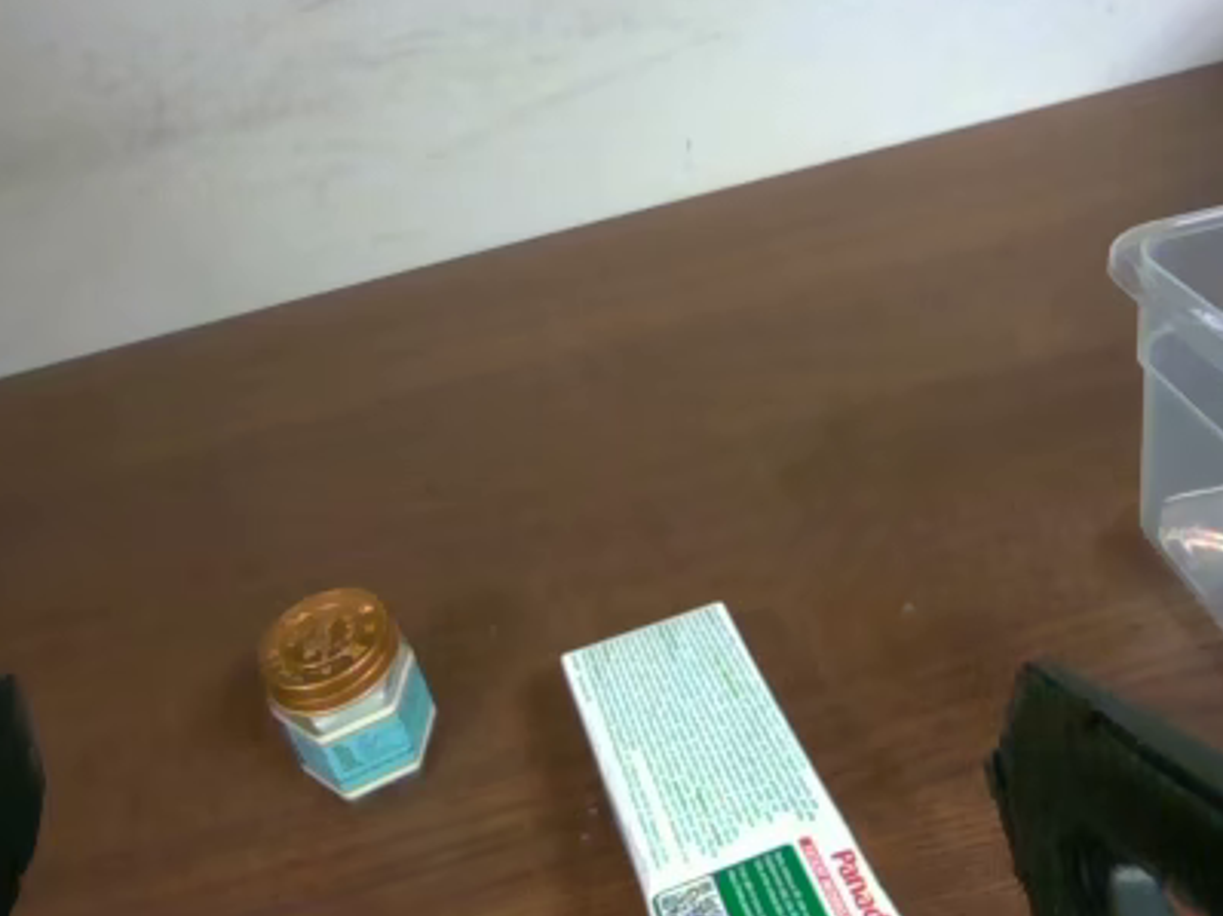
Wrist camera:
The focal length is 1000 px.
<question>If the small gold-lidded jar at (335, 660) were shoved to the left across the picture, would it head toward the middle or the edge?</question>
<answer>the edge</answer>
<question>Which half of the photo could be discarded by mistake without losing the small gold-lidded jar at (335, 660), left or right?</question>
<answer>right</answer>
